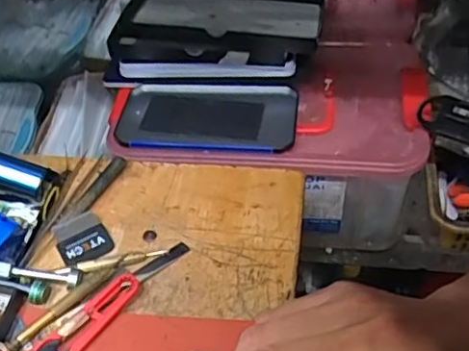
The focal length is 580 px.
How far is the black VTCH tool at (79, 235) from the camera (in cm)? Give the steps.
Opposite edges: (58, 253), (107, 229)
Actual span across the view ≈ 4.3 cm
Span in the image = √((107 - 58)² + (253 - 229)²) = 55 px
Depth = focal length × actual span / span in the image = 580 × 4.3 / 55 = 45.3 cm
